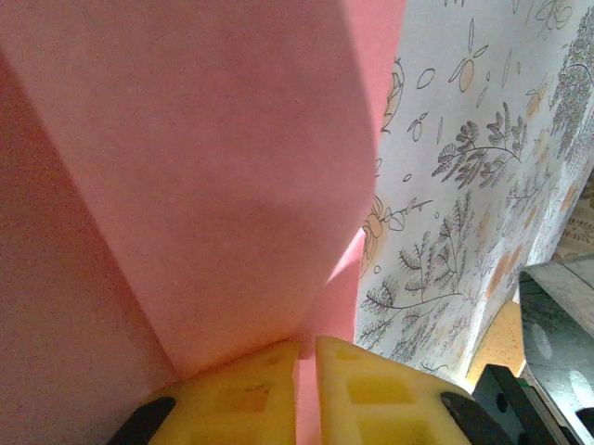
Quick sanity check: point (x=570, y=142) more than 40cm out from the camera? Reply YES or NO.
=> NO.
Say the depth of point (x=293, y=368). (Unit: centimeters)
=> 7.5cm.
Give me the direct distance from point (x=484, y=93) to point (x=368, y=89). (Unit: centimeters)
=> 7.1cm.
